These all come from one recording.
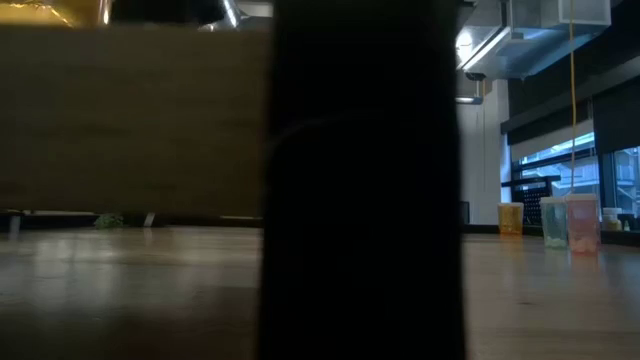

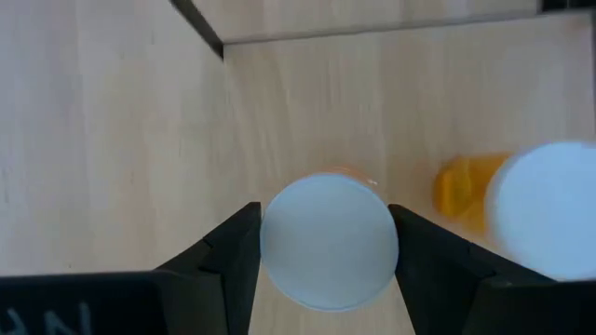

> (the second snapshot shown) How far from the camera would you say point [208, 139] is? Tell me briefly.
The estimated depth of point [208, 139] from the camera is 219 millimetres.
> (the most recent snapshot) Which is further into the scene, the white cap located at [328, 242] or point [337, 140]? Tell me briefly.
For the white cap located at [328, 242] versus point [337, 140], the deeper object is point [337, 140].
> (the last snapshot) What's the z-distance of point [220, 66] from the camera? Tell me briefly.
From where the picture was taken, point [220, 66] is about 218 millimetres away.
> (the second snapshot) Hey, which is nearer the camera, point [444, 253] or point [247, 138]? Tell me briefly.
In the depth comparison of point [444, 253] and point [247, 138], the closer one is point [444, 253].
